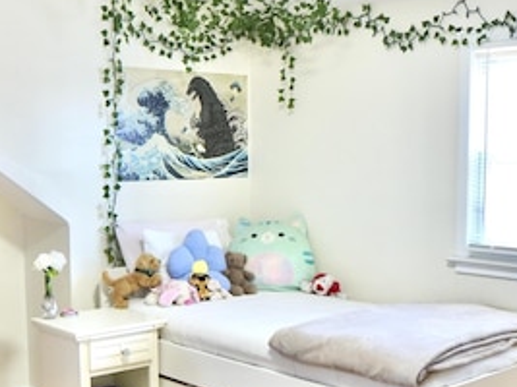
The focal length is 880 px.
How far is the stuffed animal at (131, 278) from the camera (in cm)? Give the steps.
Opposite edges: (102, 291), (160, 264)
Physical size ≈ 30.8 cm
Size in the image = √((160 - 102)² + (291 - 264)²) = 64 px
Depth = focal length × physical size / size in the image = 880 × 30.8 / 64 = 423.5 cm
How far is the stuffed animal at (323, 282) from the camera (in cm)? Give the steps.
Opposite edges: (304, 283), (341, 290)
Physical size ≈ 19.3 cm
Size in the image = √((341 - 304)² + (290 - 283)²) = 38 px
Depth = focal length × physical size / size in the image = 880 × 19.3 / 38 = 446.9 cm
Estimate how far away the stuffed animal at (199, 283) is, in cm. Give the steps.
Opposite edges: (197, 259), (202, 301)
Physical size ≈ 20.4 cm
Size in the image = √((202 - 197)² + (301 - 259)²) = 42 px
Depth = focal length × physical size / size in the image = 880 × 20.4 / 42 = 427.4 cm
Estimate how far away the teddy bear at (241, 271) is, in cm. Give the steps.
Opposite edges: (235, 251), (242, 295)
Physical size ≈ 22.3 cm
Size in the image = √((242 - 235)² + (295 - 251)²) = 45 px
Depth = focal length × physical size / size in the image = 880 × 22.3 / 45 = 436.1 cm
